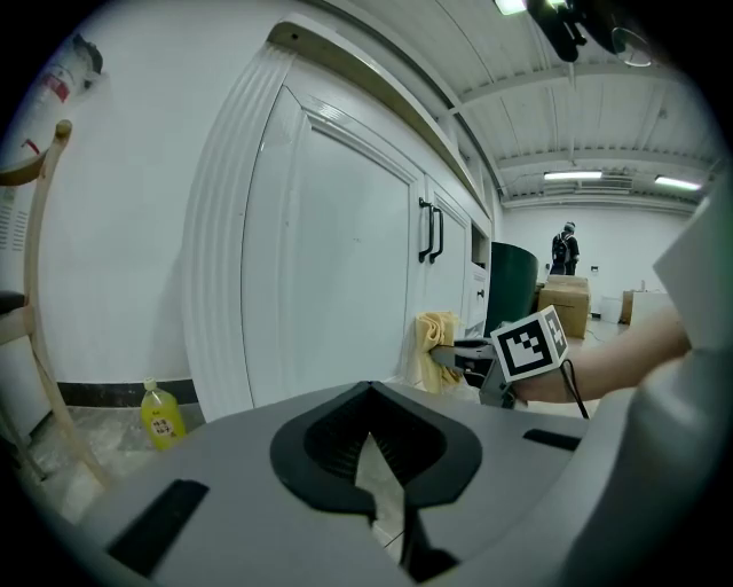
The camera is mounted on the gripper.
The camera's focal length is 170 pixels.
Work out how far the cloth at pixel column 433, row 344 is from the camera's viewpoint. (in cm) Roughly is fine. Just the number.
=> 27
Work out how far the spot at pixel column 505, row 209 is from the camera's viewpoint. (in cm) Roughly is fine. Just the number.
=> 381
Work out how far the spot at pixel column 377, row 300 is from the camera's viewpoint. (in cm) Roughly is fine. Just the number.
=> 25
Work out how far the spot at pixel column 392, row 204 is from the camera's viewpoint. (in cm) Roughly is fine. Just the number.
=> 25
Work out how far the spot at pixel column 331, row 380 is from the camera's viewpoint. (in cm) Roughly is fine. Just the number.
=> 21
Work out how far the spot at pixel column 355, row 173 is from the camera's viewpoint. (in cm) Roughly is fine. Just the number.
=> 20
